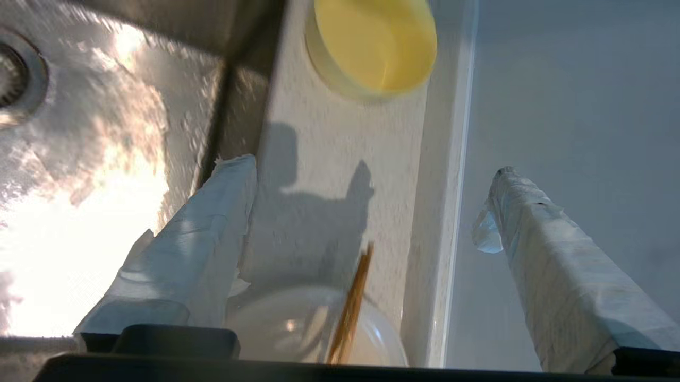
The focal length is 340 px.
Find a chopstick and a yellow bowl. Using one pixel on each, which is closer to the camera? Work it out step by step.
Chopstick: at (341, 345), depth ≈ 27.1 cm
Yellow bowl: at (369, 36), depth ≈ 32.5 cm
Compare the depths: 27.1 < 32.5
Answer: chopstick
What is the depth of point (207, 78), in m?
0.47
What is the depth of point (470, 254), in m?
0.31
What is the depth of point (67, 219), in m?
0.39
